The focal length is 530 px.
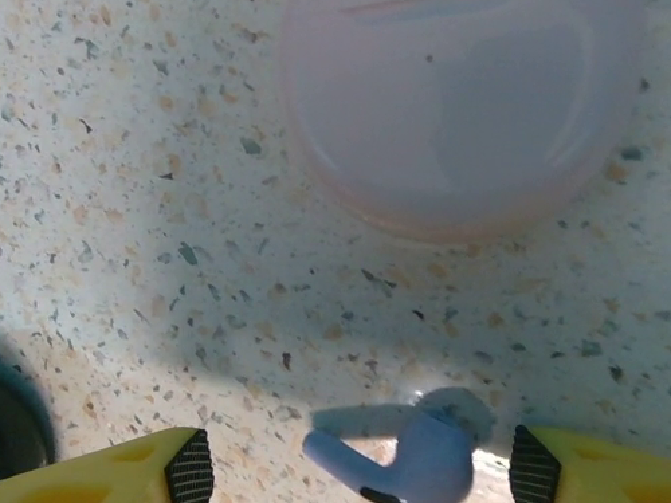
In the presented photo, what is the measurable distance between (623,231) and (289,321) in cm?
6.1

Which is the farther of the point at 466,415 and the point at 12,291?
the point at 12,291

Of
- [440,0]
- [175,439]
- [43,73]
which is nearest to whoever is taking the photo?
[440,0]

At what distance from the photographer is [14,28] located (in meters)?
0.11

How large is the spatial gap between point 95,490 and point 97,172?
2.65 inches

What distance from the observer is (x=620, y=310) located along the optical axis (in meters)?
0.08

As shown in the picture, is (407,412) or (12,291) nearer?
(407,412)

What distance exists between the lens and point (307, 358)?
10.4cm

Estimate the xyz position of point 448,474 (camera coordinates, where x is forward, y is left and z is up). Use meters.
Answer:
(0.089, -0.020, -0.038)

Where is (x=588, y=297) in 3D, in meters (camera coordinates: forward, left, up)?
(0.083, -0.041, -0.007)

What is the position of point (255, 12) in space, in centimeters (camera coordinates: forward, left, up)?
(9.3, 1.4, 4.2)

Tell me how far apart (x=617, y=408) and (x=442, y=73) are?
62 mm

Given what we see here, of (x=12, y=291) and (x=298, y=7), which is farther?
(x=12, y=291)

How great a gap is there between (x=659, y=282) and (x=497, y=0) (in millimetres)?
50

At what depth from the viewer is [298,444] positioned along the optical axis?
0.11 meters

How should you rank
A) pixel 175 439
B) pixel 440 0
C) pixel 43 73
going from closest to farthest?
pixel 440 0 < pixel 175 439 < pixel 43 73

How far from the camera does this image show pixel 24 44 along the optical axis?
112mm

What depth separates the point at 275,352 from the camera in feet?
0.35

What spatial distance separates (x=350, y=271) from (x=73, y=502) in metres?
0.06

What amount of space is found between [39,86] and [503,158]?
99 mm

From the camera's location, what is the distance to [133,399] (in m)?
0.12

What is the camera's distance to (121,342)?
120mm

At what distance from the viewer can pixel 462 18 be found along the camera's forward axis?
0.206 ft
